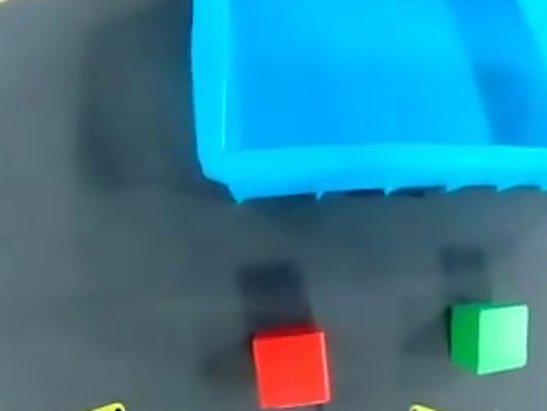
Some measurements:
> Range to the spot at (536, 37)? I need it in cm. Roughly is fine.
21 cm
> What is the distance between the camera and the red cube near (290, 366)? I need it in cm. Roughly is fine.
14 cm
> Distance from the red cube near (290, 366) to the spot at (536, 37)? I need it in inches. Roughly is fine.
10 in
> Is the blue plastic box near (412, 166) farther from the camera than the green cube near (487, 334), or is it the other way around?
the green cube
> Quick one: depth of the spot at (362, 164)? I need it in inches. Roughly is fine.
5 in
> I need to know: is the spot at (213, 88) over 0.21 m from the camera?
nope
